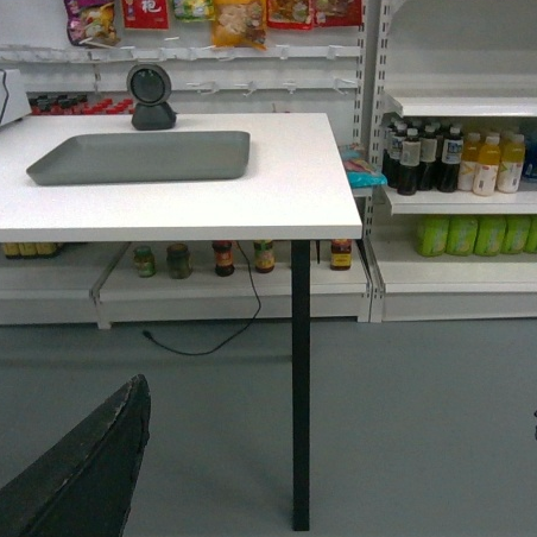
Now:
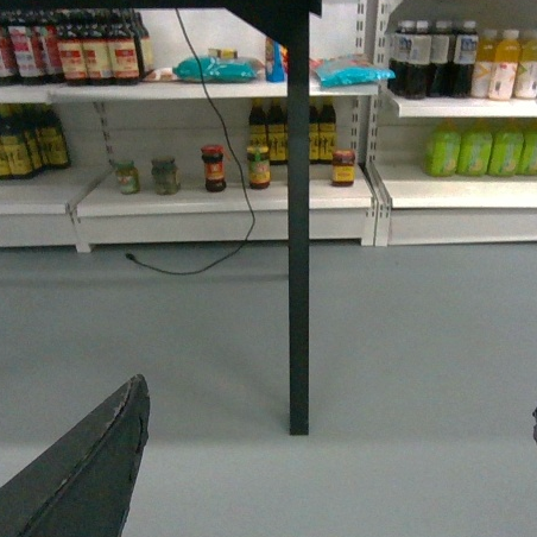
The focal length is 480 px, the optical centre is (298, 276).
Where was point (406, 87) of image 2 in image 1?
[399, 181]
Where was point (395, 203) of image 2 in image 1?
[387, 289]
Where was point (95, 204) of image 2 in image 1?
[116, 290]
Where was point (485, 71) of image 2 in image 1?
[469, 169]
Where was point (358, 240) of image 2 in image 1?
[354, 317]
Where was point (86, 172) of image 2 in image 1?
[104, 251]
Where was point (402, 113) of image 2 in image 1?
[394, 211]
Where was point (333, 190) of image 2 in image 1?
[332, 274]
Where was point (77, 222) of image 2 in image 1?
[99, 304]
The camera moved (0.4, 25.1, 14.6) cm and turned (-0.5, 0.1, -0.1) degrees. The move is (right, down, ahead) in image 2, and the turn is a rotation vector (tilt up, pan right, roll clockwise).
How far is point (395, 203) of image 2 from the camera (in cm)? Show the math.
Match in image 1: (387, 289)
Lens distortion: small
Without the rotation = (387, 289) rotated by (0.5, -0.1, 0.1) degrees = (386, 285)
Parallax in y = 285 - 203 = 82 px
Pixels from centre = 285 - 276 = 9 px
Depth = (focal length · move down - pixels from centre · move ahead) / parallax = (480 · 25.1 - 9 · 14.6) / 82 = (12048 - 131.4) / 82 = 11916.6 / 82 = 145.3 cm
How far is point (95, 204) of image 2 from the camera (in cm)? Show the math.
Match in image 1: (116, 290)
Lens distortion: small
Without the rotation = (116, 290) rotated by (0.5, -0.1, 0.1) degrees = (115, 285)
Parallax in y = 285 - 204 = 81 px
Pixels from centre = 285 - 276 = 9 px
Depth = (focal length · move down - pixels from centre · move ahead) / parallax = (480 · 25.1 - 9 · 14.6) / 81 = (12048 - 131.4) / 81 = 11916.6 / 81 = 147.1 cm
